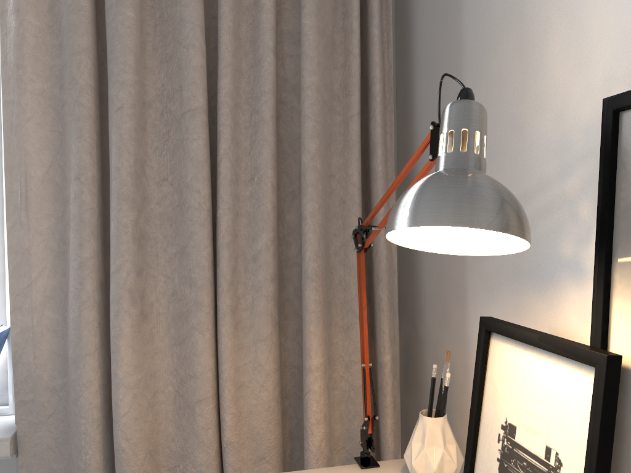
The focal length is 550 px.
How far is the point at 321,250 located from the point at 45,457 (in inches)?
28.7

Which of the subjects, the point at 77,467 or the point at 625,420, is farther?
the point at 77,467

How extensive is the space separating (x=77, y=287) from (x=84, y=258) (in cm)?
6

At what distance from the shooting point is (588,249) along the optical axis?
0.73 meters

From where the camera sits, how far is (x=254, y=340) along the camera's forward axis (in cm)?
119

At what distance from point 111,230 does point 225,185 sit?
0.25 m

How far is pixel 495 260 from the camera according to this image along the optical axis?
0.96 metres

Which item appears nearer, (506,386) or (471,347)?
(506,386)

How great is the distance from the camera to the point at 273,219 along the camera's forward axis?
1203 millimetres

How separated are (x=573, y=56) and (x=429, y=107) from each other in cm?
47

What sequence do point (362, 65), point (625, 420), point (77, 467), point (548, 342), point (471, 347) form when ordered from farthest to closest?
point (362, 65) > point (77, 467) > point (471, 347) > point (548, 342) > point (625, 420)

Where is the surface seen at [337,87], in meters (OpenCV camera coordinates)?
(0.05, -0.34, 1.26)

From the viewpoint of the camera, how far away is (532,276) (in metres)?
0.85

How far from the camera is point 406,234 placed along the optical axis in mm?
708

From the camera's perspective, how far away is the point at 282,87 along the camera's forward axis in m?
1.27

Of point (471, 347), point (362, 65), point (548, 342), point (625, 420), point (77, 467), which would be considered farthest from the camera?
point (362, 65)

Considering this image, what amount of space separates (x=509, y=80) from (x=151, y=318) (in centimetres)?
83

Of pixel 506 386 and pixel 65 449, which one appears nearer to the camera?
pixel 506 386

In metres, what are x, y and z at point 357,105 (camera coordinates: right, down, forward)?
(0.10, -0.29, 1.24)

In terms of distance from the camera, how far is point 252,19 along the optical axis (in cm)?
122

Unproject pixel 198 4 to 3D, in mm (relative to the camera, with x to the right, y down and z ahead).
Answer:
(-246, -486, 1151)

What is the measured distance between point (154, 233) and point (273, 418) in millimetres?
476

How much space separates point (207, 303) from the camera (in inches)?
45.5
